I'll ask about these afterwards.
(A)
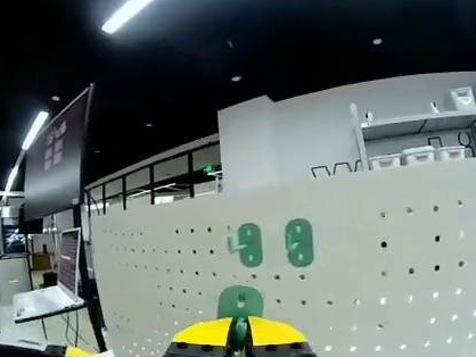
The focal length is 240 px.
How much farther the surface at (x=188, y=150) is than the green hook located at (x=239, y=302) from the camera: 3.98 meters.
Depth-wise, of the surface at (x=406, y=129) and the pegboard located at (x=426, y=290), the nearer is the pegboard located at (x=426, y=290).
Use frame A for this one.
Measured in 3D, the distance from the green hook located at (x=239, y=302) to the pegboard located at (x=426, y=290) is 0.17 meters.
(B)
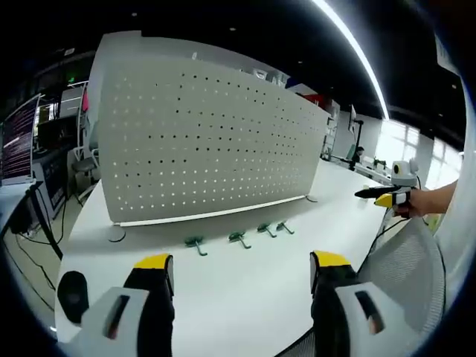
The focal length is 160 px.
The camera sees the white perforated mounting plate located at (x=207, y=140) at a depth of 0.33 meters.
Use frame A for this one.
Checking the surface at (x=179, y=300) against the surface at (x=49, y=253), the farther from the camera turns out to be the surface at (x=49, y=253).
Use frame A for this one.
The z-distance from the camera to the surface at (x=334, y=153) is 2.57 meters.
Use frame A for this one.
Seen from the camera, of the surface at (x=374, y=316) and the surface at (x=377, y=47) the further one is the surface at (x=377, y=47).
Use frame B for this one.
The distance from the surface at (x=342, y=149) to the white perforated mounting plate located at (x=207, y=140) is 5.26 meters.
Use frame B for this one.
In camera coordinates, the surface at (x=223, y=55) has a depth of 2.25 meters.
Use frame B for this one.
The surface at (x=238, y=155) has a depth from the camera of 0.39 meters.
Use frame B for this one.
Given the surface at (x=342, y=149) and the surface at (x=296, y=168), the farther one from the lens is the surface at (x=342, y=149).
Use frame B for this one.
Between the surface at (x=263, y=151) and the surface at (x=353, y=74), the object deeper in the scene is the surface at (x=353, y=74).
